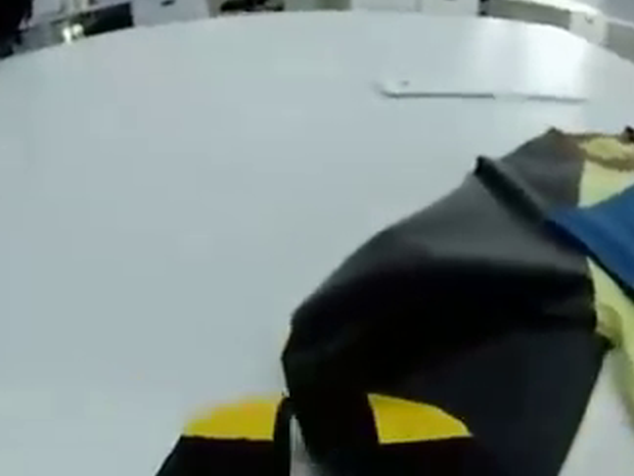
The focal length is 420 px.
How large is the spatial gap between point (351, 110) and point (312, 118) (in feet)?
0.127

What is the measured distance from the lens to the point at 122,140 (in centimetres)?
31.7

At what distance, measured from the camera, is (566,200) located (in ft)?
0.748

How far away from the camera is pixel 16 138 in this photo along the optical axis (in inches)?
13.50

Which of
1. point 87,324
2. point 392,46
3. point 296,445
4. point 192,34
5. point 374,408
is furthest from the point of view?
point 192,34

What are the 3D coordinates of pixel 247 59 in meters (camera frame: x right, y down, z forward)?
(-0.091, -0.230, 0.499)

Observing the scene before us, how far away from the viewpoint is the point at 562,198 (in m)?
0.231

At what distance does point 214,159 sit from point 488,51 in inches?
19.96

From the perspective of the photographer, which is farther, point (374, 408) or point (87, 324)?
point (87, 324)

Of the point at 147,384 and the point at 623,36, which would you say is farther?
the point at 623,36

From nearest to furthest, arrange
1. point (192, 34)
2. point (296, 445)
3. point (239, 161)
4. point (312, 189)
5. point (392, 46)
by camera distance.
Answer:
point (296, 445), point (312, 189), point (239, 161), point (392, 46), point (192, 34)

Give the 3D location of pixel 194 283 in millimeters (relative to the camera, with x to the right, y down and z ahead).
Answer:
(-57, 21, 187)

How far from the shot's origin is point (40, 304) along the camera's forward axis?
17.2 cm

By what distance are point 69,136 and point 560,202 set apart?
40.6 cm

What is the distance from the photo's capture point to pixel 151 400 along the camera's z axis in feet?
0.453

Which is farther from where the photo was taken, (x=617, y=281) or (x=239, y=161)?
(x=239, y=161)

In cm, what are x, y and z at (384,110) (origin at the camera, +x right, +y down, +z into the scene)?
(6.0, -11.3, 35.4)

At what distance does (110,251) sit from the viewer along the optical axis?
20.4 centimetres

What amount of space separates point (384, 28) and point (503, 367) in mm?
691

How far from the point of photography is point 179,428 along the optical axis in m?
0.130

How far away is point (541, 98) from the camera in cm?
40.3

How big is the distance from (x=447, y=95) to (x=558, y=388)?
0.334m

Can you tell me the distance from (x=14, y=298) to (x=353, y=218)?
0.190 metres
